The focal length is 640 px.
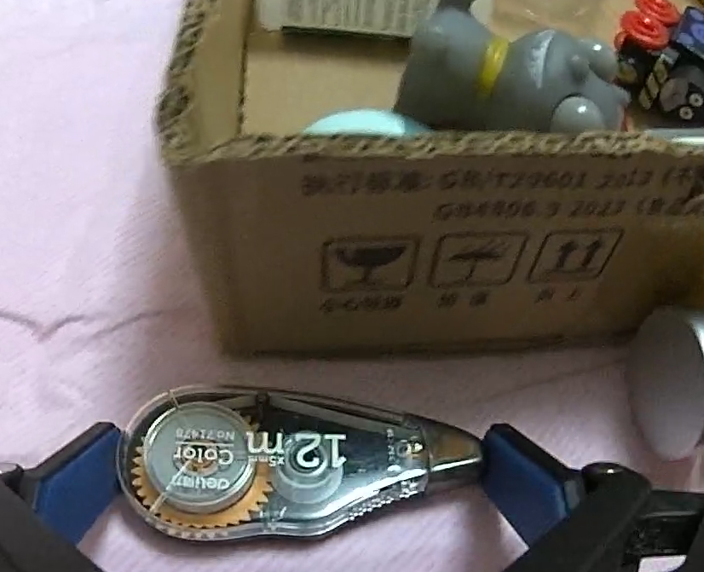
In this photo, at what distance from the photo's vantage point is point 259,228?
120 millimetres

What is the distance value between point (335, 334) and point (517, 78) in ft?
0.283

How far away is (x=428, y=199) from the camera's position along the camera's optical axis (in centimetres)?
11.8

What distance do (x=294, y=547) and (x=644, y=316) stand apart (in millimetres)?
110

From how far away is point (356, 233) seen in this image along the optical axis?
0.124m

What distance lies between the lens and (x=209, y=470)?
5.17 inches

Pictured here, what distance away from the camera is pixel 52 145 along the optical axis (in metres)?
0.208

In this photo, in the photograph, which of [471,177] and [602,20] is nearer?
[471,177]

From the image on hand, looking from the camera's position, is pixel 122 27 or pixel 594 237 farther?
pixel 122 27

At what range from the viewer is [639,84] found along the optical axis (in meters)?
0.208

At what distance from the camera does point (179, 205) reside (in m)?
0.115

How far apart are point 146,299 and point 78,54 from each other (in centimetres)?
13.8

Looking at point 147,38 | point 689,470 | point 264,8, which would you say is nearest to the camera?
point 689,470

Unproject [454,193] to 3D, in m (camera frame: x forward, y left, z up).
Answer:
(0.117, -0.019, 0.017)

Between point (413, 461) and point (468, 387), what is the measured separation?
0.116ft

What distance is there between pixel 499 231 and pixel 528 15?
0.570ft

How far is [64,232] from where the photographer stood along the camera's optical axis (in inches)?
7.32

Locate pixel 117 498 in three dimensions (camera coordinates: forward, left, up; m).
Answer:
(0.136, 0.055, -0.050)

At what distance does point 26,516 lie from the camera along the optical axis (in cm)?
7.7

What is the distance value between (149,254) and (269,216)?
79 mm

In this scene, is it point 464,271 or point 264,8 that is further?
point 264,8

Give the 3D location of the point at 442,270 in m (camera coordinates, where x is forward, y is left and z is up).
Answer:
(0.138, -0.020, 0.003)

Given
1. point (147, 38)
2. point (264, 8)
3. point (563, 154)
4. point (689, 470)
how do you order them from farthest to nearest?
point (147, 38), point (264, 8), point (689, 470), point (563, 154)
